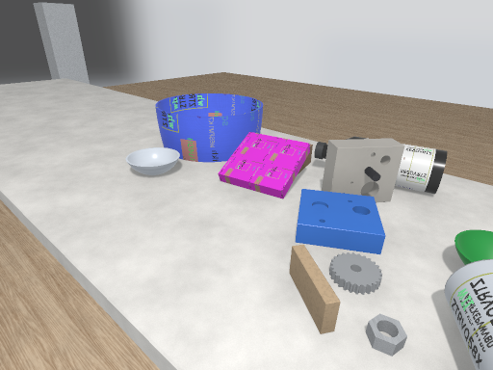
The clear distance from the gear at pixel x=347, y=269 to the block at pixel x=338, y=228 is 18 mm.
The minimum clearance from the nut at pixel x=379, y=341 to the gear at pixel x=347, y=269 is 34 mm.
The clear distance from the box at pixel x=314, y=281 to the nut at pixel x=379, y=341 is 27 mm.
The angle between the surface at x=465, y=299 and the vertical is 20 degrees.
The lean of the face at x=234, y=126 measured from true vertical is 3 degrees.
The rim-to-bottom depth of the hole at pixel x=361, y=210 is 10 mm.
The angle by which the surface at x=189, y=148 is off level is 82 degrees.
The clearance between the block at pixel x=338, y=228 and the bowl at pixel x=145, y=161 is 220 mm.
